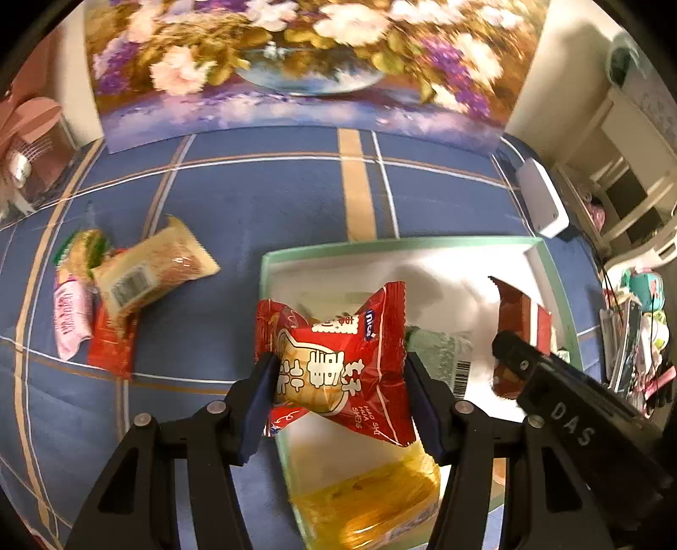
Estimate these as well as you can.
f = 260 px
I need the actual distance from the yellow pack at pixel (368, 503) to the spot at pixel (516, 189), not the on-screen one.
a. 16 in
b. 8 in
a.
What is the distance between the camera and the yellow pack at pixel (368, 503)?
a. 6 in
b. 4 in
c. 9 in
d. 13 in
b.
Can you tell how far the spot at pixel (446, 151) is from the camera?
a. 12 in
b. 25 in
a.
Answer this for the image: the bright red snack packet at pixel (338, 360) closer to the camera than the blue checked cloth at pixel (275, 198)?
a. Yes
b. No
a.
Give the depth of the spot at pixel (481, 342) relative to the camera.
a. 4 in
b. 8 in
b.
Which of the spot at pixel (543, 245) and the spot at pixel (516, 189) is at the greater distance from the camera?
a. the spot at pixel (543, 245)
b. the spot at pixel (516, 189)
b.
